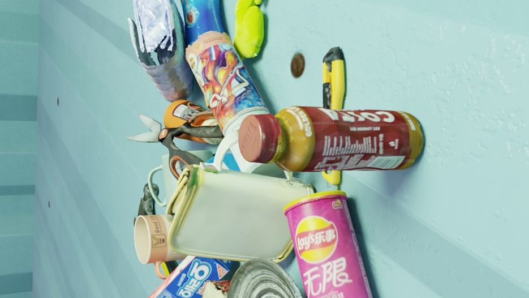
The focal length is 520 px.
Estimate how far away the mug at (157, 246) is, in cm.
90.8
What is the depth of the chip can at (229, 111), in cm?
69.1
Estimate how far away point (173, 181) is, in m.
0.814
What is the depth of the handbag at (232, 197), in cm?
62.1
